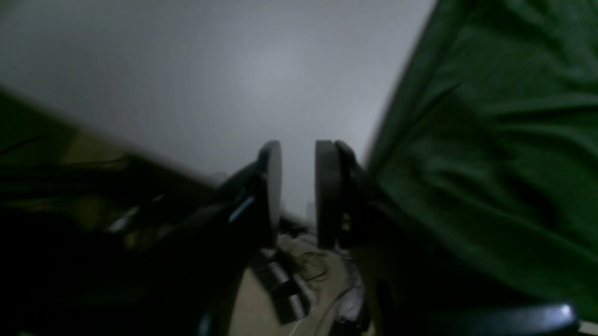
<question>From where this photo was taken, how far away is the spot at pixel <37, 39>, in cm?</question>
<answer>17.3 centimetres</answer>
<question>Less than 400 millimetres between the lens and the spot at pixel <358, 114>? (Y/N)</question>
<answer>Y</answer>
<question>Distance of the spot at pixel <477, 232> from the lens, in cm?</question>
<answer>17.3 centimetres</answer>
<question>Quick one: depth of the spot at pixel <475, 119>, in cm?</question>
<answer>17.9 centimetres</answer>
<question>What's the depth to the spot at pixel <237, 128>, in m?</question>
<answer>0.173 metres</answer>
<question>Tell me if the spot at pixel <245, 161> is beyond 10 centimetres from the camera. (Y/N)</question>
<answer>Y</answer>
